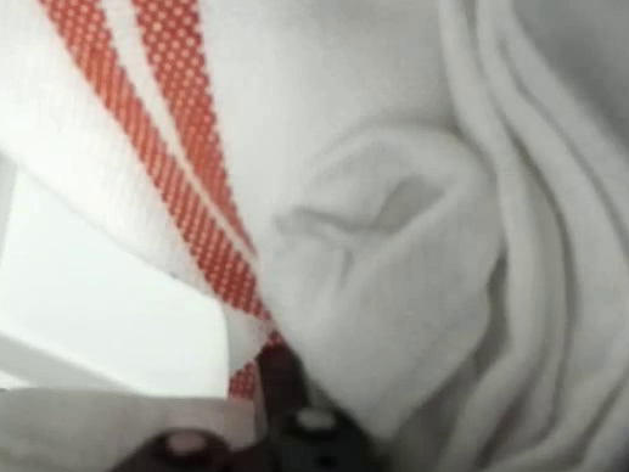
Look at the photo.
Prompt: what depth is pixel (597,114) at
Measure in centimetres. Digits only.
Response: 13.6

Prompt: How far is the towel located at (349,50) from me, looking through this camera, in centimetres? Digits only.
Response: 14.4

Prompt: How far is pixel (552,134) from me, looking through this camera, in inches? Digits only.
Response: 5.3

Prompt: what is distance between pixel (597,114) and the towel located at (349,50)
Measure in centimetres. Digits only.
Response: 3.8

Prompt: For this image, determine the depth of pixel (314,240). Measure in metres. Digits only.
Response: 0.142

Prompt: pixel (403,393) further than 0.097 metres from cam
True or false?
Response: true

